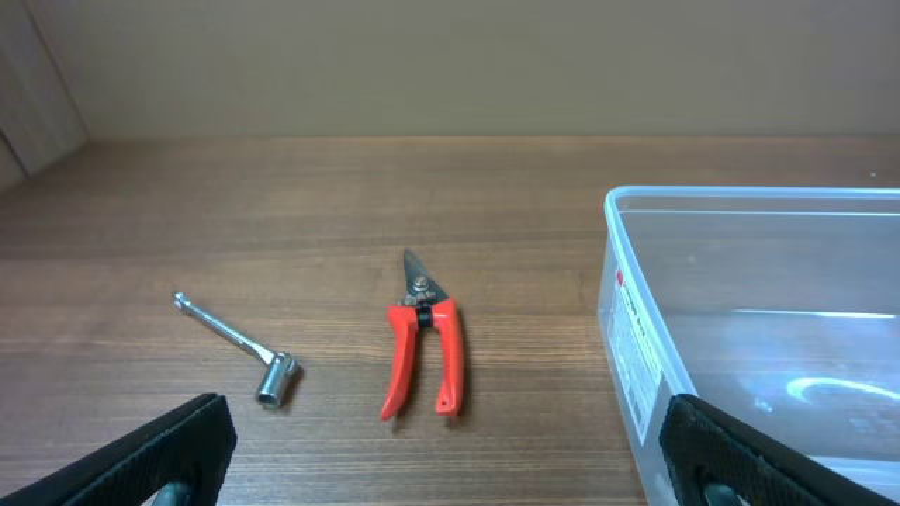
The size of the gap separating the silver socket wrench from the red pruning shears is 6.2 cm.
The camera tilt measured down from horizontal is 37°.
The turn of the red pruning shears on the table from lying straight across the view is 88°.
